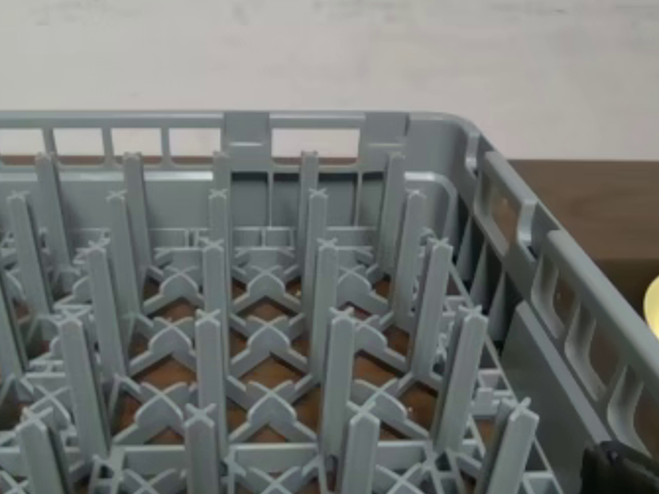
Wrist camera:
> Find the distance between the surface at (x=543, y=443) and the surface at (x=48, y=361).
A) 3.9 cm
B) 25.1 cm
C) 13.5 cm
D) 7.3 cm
B
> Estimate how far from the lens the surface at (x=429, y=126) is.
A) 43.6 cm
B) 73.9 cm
A
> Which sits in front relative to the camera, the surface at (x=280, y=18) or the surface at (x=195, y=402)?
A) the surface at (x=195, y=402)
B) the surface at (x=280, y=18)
A
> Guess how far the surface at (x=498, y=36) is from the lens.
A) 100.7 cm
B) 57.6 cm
B
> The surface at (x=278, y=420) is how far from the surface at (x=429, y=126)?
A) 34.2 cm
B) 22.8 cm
B
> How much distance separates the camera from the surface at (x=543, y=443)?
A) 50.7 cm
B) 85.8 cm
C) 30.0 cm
C
